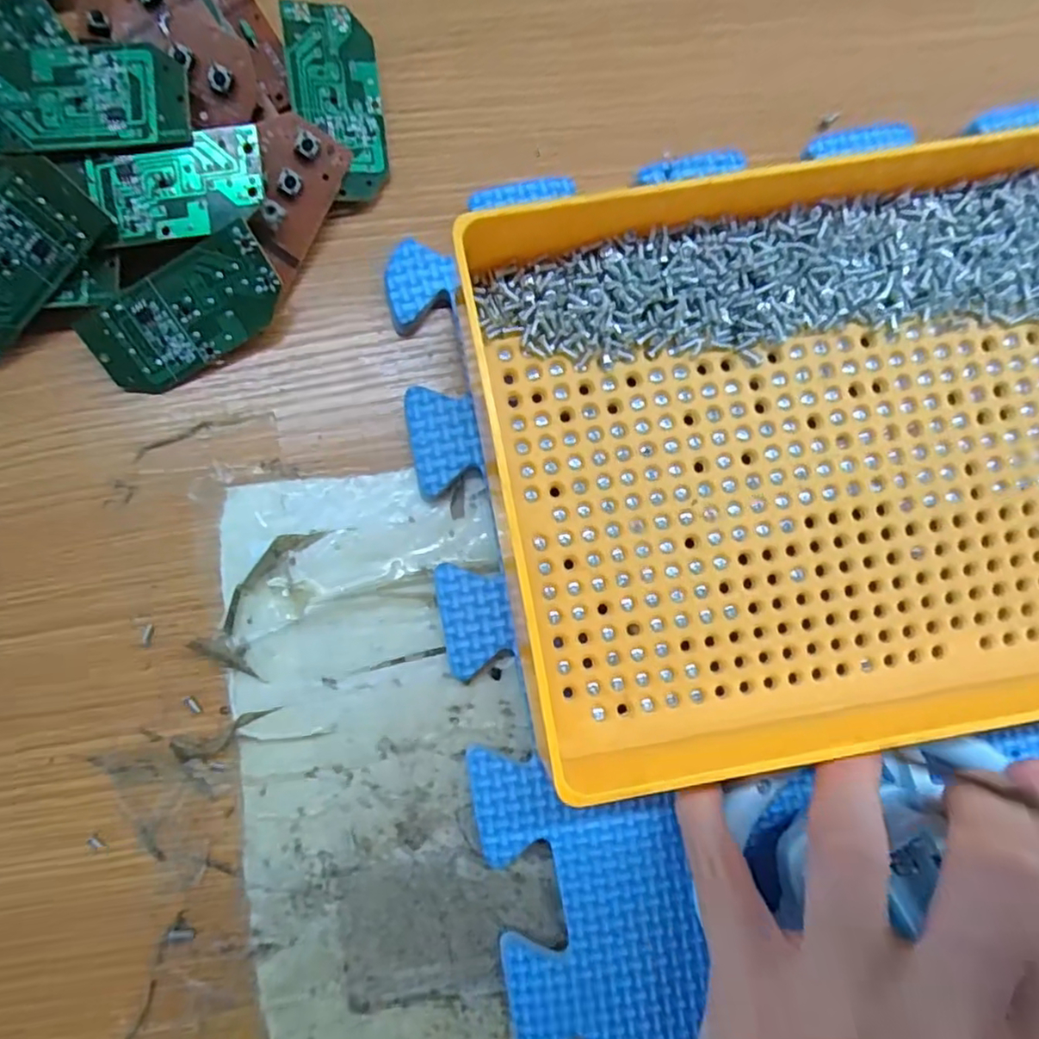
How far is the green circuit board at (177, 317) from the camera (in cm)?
20.1
